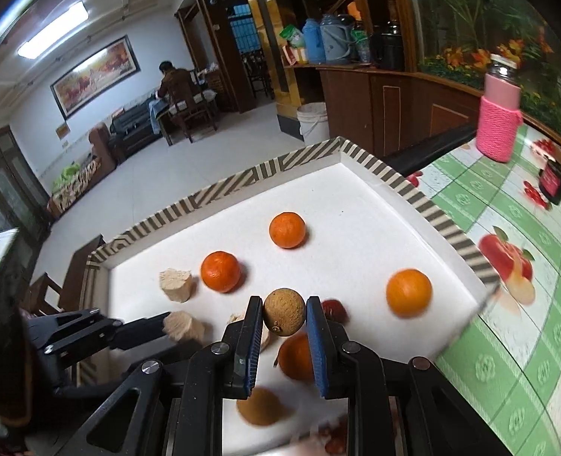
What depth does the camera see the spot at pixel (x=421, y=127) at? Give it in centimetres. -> 109.2
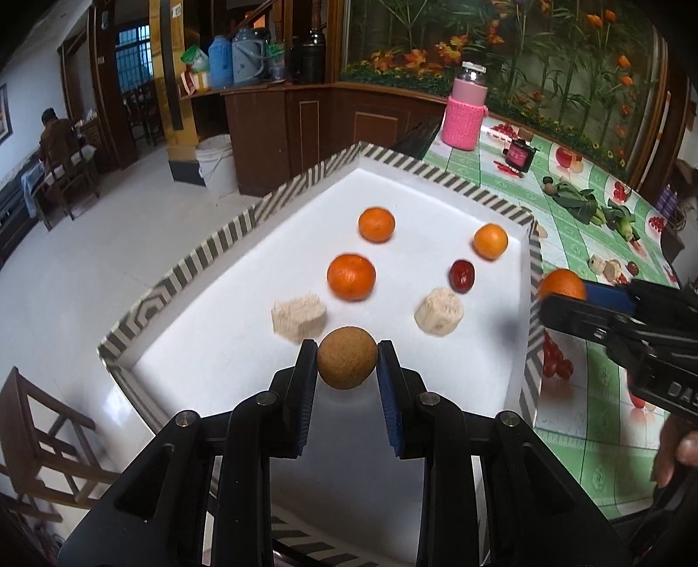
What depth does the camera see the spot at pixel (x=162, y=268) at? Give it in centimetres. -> 120.7
